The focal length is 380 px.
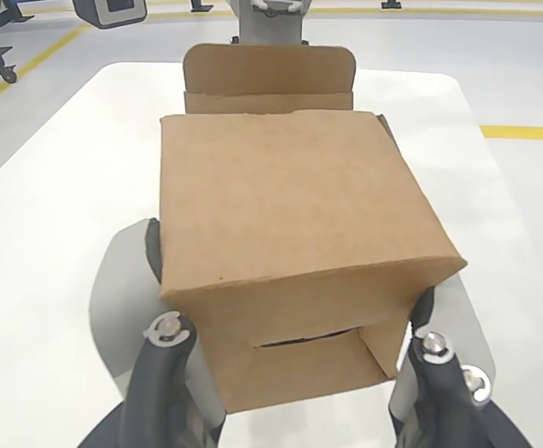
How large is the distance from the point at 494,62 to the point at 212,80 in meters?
2.39

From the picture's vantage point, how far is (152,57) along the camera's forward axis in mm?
2429

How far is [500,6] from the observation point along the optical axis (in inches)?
103.79

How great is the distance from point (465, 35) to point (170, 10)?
2.19 m

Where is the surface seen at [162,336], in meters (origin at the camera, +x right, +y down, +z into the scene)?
(-0.026, 0.027, 0.090)

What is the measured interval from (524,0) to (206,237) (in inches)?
138.02

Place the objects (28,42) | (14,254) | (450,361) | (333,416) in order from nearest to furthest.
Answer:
(450,361)
(333,416)
(14,254)
(28,42)

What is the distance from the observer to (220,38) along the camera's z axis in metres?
2.58

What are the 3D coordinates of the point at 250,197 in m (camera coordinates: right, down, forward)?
(-0.007, -0.008, 0.120)

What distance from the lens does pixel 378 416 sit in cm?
23.7

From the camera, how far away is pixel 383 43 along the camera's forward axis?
2342 mm

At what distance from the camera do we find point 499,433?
75 mm

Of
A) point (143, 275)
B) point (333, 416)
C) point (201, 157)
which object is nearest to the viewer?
point (143, 275)

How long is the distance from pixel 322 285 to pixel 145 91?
1.940ft

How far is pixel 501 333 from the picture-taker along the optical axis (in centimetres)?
27.6

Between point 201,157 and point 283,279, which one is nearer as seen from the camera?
point 283,279

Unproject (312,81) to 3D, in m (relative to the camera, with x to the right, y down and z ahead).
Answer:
(0.019, -0.067, 0.181)

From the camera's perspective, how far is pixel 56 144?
0.51 metres

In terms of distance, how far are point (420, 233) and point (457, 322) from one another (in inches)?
1.06

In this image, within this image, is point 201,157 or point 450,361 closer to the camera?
point 450,361

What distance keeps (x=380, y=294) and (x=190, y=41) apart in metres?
2.79

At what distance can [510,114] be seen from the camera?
1.64 metres

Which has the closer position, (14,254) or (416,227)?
(416,227)
